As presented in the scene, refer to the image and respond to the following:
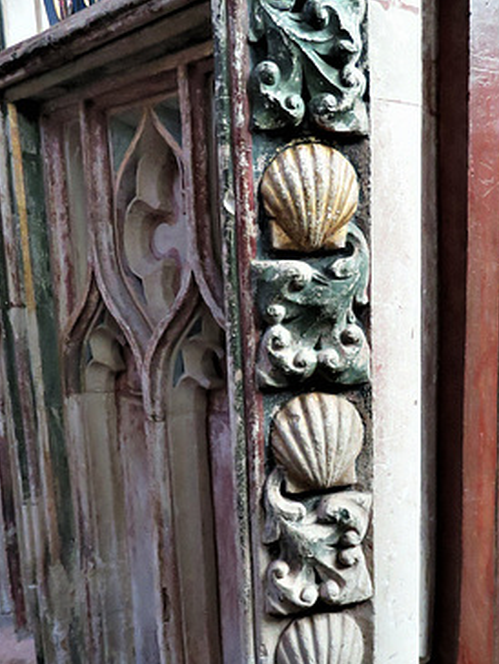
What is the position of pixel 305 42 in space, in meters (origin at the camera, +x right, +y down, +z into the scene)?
(0.07, -0.33, 0.93)

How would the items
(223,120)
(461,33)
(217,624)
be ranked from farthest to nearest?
(217,624), (461,33), (223,120)

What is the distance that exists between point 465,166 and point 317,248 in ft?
1.29

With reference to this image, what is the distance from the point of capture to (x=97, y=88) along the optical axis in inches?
56.8

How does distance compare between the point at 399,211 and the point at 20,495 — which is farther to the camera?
the point at 20,495

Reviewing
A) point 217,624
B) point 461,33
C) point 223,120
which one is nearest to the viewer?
point 223,120

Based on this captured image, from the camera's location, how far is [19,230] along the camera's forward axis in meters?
1.62

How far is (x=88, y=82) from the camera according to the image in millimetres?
1450

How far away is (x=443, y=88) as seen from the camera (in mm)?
1246

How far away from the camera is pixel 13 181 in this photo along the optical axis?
1.61 metres

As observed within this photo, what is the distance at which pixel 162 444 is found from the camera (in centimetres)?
142

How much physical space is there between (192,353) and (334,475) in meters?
0.46

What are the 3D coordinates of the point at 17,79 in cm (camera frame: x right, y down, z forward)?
(-42, -46, 151)

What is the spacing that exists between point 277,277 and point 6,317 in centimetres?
88

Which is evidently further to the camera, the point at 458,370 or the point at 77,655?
the point at 77,655

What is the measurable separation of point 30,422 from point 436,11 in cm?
109

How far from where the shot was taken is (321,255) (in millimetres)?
979

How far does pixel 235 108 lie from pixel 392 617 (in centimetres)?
71

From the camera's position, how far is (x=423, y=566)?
1303 millimetres

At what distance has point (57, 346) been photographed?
1658 mm

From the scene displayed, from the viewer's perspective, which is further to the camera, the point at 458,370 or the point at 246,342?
the point at 458,370

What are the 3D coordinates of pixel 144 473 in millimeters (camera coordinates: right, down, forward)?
(-222, 303, 1649)

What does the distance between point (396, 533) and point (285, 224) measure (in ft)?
1.50
